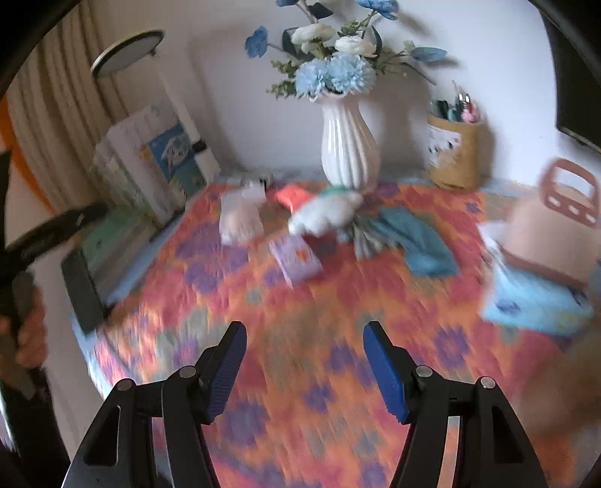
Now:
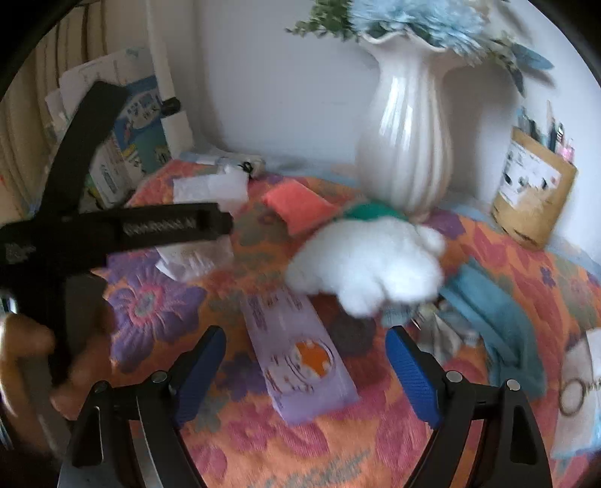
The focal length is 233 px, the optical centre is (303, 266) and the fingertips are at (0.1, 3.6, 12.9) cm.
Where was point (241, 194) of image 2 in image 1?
[262, 197]
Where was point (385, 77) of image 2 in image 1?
[325, 116]
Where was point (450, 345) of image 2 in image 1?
[375, 247]
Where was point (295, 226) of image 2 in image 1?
[294, 208]
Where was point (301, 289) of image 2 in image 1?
[295, 231]
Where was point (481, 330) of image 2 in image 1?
[395, 237]
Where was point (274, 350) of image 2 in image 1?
[285, 258]
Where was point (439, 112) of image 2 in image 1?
[357, 127]
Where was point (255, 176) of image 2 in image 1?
[268, 185]
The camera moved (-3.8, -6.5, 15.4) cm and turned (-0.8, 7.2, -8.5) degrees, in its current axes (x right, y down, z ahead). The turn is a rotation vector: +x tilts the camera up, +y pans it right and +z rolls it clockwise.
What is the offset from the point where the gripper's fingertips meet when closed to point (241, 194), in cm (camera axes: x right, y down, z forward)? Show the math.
In image 1: (262, 197)
Lens distortion: too large to triangulate
Depth ≈ 18.9 cm
Right of the camera ≈ -5.3 cm
Down from the camera ≈ -6.2 cm
From the fingertips = (right, down, depth) - fingertips = (-5.3, -6.2, 18.9) - (0.1, 3.6, 12.9) = (-5.4, -9.8, 6.0) cm
Between the fingers? no
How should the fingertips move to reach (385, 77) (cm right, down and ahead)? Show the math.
In image 1: (325, 116)
Lens distortion: too large to triangulate
Depth ≈ 13.1 cm
Right of the camera ≈ 6.6 cm
Down from the camera ≈ -15.1 cm
From the fingertips = (right, down, depth) - fingertips = (6.6, -15.1, 13.1) - (0.1, 3.6, 12.9) = (6.5, -18.7, 0.2) cm
Between the fingers? no
